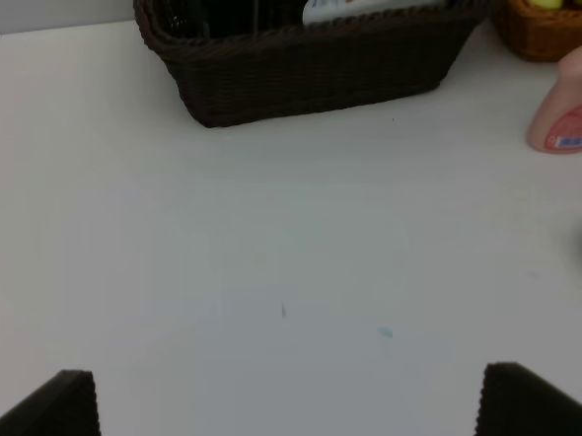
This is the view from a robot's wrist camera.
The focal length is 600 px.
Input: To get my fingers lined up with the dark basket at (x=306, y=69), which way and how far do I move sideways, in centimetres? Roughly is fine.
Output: Roughly 3cm right for the dark basket at (x=306, y=69).
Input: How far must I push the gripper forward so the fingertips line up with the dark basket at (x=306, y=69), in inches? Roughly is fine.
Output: Estimated 16in.
